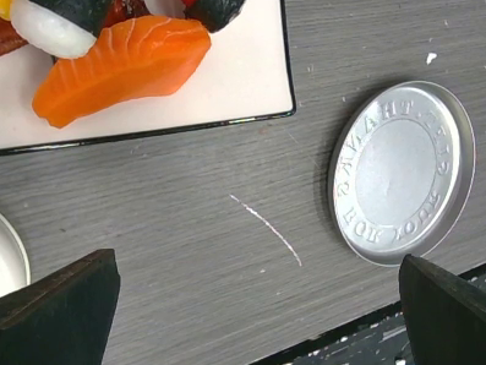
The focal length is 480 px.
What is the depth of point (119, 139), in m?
0.24
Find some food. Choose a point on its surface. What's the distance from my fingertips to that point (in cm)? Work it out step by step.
Where the fingertips would meet: pixel (257, 261), depth ≈ 14.9 cm
Food: pixel (146, 56), depth ≈ 20.7 cm
Forward = object depth - fingertip depth = 20.7 - 14.9 = 5.8 cm
Right of the fingertips ≈ -4.9 cm
Down from the fingertips ≈ -8.1 cm
Straight-line distance = √(forward² + right² + down²) = √(5.8² + (-4.9)² + (-8.1)²) = 11.1 cm
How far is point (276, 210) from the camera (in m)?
0.32
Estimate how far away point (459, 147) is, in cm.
38.2
